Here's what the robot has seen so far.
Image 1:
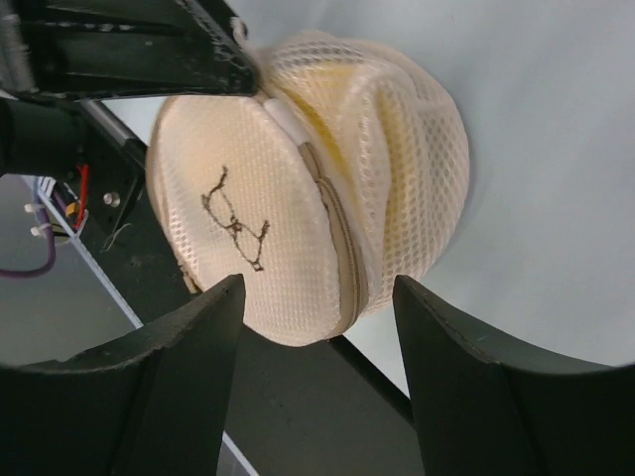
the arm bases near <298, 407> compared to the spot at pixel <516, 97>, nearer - The spot at pixel <516, 97>.
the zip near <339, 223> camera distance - 16.8 cm.
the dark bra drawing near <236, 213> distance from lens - 20.0 cm.
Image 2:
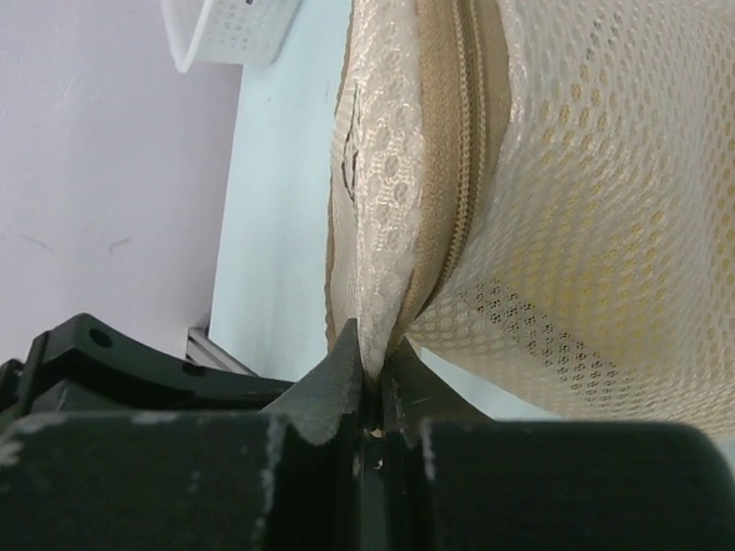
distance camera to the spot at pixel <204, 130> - 71.9 cm.
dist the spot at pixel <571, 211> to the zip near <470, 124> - 3.8 cm.
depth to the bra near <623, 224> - 11.8 cm.
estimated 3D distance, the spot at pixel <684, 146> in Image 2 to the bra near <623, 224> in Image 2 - 2.6 cm.
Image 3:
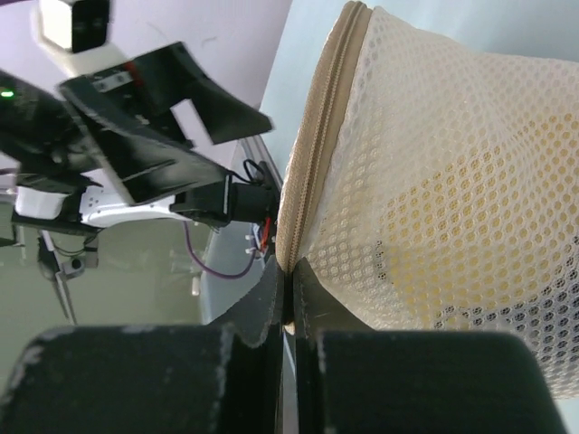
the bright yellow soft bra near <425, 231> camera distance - 15.9 cm.
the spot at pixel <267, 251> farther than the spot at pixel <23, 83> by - 28.2 cm.
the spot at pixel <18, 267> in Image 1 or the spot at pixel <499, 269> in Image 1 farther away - The spot at pixel <18, 267> in Image 1.
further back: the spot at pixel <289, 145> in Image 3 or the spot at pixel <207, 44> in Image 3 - The spot at pixel <207, 44> in Image 3.
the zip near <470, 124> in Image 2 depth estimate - 9.2 cm.
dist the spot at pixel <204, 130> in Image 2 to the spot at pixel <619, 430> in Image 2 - 76.3 cm.
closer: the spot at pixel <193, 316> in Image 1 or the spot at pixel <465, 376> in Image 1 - The spot at pixel <465, 376> in Image 1.
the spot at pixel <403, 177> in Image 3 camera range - 16.0 cm.
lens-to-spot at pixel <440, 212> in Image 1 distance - 19.3 cm.
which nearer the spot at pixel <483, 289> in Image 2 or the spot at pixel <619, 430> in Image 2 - The spot at pixel <619, 430> in Image 2.
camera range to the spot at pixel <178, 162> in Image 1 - 22.2 cm.
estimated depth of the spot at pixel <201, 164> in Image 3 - 26.4 cm.
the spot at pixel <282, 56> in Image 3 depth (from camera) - 64.3 cm.
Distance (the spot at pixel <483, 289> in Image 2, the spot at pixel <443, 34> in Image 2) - 6.1 cm.
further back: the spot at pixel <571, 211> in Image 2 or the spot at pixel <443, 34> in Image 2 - The spot at pixel <571, 211> in Image 2.
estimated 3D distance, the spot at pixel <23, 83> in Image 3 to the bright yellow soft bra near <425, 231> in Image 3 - 33.0 cm.
